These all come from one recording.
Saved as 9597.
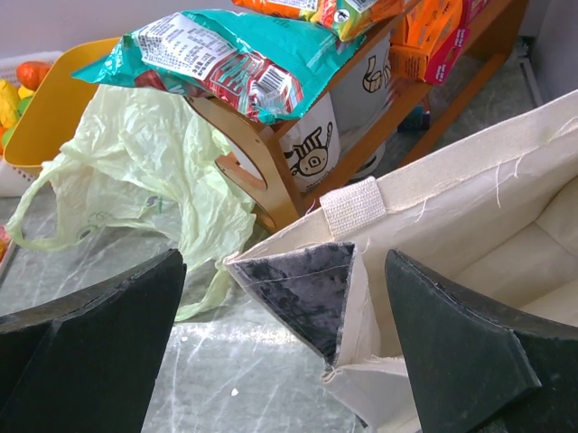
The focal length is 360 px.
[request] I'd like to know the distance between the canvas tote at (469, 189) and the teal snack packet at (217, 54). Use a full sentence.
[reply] The straight-line distance between the canvas tote at (469, 189) and the teal snack packet at (217, 54) is 18.4 centimetres.
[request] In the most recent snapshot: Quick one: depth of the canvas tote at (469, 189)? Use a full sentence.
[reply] The camera is separated from the canvas tote at (469, 189) by 22.6 centimetres.
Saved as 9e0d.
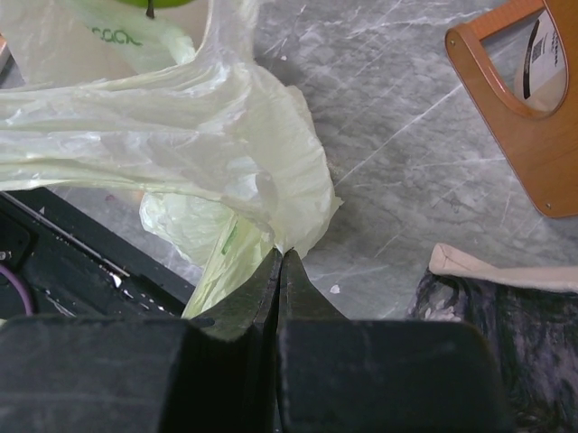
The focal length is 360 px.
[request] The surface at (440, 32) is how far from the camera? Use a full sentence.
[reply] The camera sees the surface at (440, 32) at a depth of 34.6 centimetres.
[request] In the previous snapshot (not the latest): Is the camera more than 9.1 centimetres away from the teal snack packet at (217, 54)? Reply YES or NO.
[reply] YES
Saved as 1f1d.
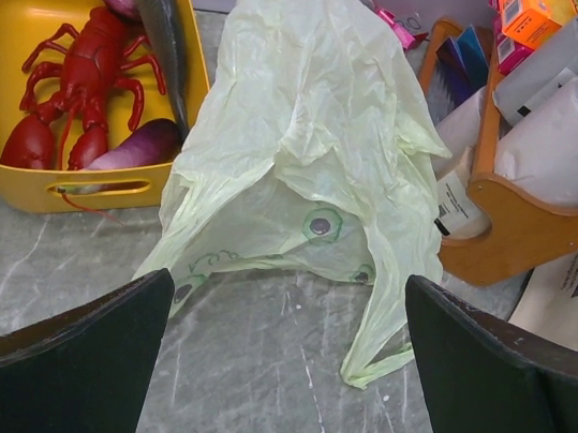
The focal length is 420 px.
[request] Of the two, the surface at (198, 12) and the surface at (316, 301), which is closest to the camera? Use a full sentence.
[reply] Of the two, the surface at (198, 12) and the surface at (316, 301), the one nearest the camera is the surface at (316, 301).
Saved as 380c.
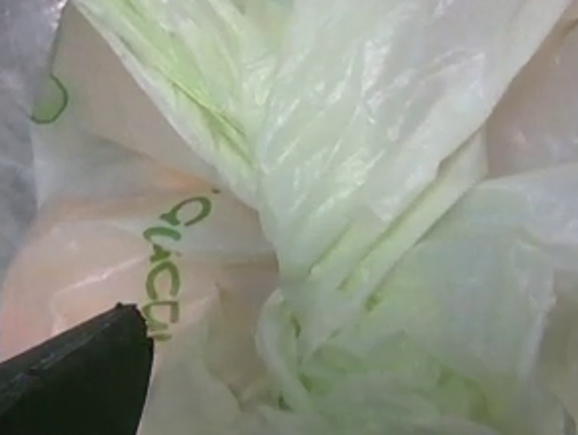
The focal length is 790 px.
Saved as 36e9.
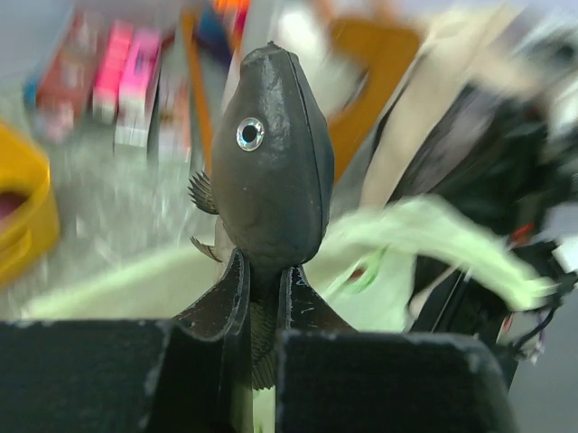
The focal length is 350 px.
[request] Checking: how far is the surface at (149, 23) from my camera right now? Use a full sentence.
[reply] The surface at (149, 23) sits 69.4 centimetres from the camera.
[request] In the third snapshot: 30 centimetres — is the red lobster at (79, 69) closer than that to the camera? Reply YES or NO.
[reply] NO
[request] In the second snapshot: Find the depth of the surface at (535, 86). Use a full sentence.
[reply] The surface at (535, 86) lies at roughly 26.7 centimetres from the camera.
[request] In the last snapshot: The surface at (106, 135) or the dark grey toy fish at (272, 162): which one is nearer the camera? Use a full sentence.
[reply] For the surface at (106, 135) versus the dark grey toy fish at (272, 162), closer to the camera is the dark grey toy fish at (272, 162).
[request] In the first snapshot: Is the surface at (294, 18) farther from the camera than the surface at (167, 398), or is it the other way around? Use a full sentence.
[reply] When the surface at (294, 18) and the surface at (167, 398) are compared by camera distance, the farther is the surface at (167, 398).
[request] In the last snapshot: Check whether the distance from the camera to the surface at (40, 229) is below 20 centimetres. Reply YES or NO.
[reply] NO
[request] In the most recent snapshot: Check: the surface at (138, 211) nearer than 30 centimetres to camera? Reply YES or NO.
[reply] NO
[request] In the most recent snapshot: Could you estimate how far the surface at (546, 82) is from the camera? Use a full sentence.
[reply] The surface at (546, 82) appears at a camera distance of 23.2 centimetres.
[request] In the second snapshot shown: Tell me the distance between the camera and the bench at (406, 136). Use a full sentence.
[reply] The photo places the bench at (406, 136) at a depth of 34.4 centimetres.
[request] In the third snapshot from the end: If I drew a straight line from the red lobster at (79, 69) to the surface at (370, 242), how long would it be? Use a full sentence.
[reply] The direct distance between the red lobster at (79, 69) and the surface at (370, 242) works out to 35.3 centimetres.
